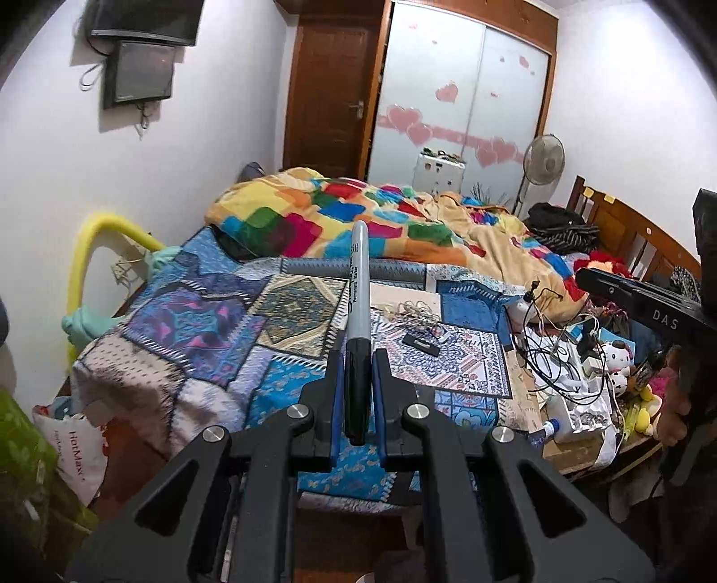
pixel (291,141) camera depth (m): 2.49
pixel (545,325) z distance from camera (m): 0.70
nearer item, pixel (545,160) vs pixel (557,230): pixel (557,230)
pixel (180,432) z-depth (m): 0.29
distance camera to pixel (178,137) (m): 1.05
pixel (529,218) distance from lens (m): 1.32
